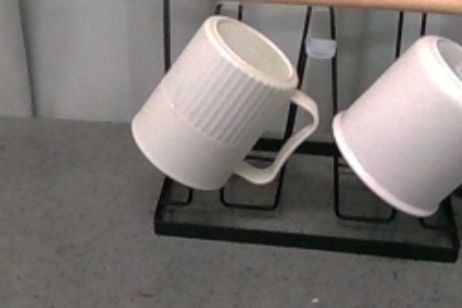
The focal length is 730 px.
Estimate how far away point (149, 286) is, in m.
0.502
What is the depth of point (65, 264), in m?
0.523
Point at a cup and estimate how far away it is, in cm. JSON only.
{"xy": [200, 123], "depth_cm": 48.0}
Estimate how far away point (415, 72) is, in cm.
45.5
